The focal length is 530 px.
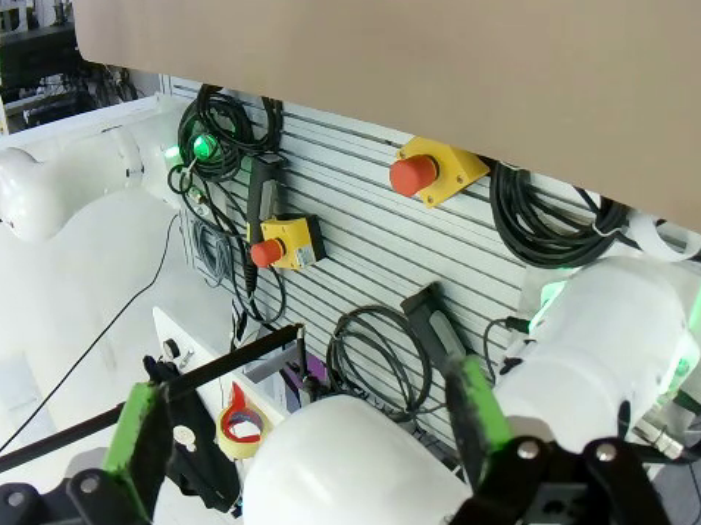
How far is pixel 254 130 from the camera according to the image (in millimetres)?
844

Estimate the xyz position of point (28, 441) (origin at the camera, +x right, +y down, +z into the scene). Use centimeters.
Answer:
(-137.0, 79.6, 191.1)

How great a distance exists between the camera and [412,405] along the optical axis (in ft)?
2.65

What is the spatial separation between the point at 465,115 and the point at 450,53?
0.165 feet

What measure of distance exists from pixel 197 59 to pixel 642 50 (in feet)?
1.74

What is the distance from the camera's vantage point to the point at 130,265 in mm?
2082

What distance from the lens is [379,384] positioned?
0.87 metres

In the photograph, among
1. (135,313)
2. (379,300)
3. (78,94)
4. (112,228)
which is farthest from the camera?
(78,94)

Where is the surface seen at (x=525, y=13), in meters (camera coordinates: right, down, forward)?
(0.125, -0.171, 0.331)

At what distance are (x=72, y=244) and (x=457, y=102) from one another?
1.86 meters

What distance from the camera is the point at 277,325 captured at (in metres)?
1.02

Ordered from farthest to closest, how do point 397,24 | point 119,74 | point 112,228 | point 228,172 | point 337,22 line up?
point 119,74, point 112,228, point 228,172, point 337,22, point 397,24

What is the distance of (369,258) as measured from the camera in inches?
30.16

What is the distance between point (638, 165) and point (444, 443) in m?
0.59

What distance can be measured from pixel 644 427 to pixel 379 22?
46.2 cm

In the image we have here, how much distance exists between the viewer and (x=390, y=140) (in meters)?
0.65

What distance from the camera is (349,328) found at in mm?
856

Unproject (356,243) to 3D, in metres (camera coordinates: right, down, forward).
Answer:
(0.009, -0.028, 0.776)

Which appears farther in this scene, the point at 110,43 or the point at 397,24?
the point at 110,43

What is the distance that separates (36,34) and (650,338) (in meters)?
3.09

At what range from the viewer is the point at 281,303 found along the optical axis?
3.206 ft

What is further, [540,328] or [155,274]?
[155,274]

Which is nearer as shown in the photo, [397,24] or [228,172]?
[397,24]
